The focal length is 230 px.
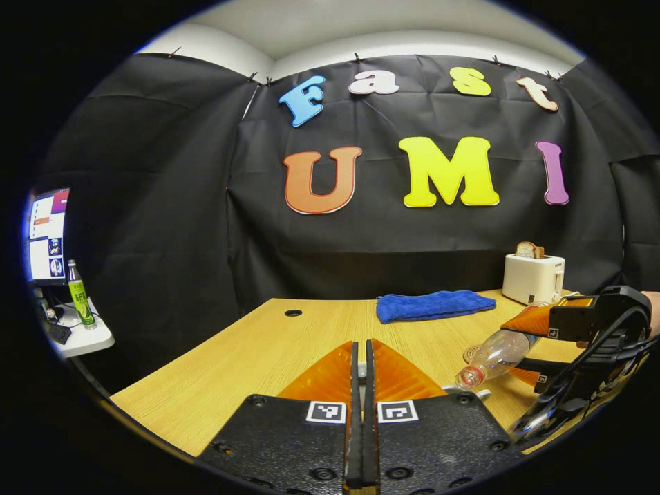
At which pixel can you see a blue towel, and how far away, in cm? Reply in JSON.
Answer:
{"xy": [432, 305], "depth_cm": 50.5}

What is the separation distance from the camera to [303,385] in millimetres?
93

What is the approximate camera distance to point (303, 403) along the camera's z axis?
0.225 ft

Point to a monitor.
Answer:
[47, 236]

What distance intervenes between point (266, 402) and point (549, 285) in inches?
27.15

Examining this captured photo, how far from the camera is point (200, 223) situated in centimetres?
65.2

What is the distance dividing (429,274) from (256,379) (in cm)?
57.5

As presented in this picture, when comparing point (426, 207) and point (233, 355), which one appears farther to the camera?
point (426, 207)

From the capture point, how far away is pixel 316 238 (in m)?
0.70

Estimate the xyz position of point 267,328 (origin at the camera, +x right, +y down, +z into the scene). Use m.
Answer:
(-0.156, 0.214, 0.475)

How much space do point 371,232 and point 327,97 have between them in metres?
0.70

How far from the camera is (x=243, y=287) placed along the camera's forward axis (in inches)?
29.99

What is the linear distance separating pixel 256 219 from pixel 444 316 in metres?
0.69

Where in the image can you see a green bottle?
(81, 295)

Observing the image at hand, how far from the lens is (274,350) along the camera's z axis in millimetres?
371

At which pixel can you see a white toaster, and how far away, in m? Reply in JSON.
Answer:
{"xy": [532, 278], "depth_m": 0.409}

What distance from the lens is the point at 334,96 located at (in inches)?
28.59

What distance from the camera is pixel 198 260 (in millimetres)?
639

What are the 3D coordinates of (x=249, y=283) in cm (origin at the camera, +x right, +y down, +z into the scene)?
(-30.7, 15.1, 77.1)

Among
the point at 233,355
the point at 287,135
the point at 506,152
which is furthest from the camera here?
the point at 287,135
